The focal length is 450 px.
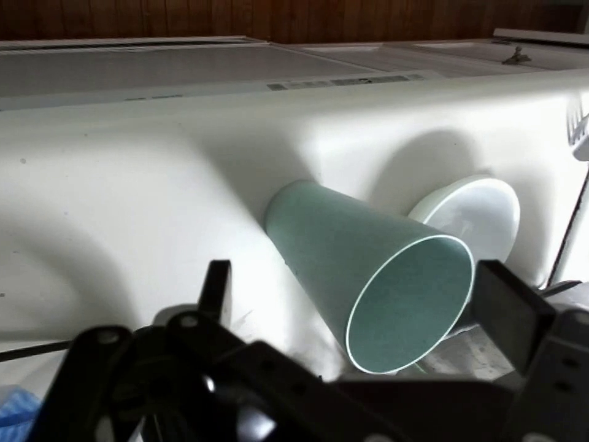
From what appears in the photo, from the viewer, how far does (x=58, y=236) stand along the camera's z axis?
267mm

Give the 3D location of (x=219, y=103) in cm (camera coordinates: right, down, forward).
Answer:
(-5.0, -7.8, 29.7)

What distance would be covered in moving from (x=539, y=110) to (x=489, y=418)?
42.9cm

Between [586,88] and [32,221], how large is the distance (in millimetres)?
490

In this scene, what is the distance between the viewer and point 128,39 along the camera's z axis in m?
1.030

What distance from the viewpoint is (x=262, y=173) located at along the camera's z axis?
1.058ft

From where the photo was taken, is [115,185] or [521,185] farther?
[521,185]

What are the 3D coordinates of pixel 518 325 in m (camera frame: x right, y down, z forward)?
(0.065, 0.031, 0.135)

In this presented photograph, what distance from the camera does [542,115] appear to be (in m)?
0.447

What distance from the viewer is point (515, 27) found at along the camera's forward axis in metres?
1.732

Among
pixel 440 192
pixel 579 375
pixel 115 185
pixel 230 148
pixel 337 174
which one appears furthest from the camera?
pixel 440 192

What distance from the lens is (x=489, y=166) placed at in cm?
44.4

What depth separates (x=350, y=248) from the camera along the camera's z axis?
0.240 metres

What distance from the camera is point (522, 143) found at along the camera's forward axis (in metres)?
0.452

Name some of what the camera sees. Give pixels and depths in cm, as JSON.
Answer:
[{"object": "cup", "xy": [339, 245], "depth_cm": 24.8}, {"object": "white bowl", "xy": [474, 215], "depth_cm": 43.2}]

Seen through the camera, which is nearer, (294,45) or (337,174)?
(337,174)

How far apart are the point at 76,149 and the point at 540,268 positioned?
21.86 inches

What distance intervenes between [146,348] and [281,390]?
0.142ft
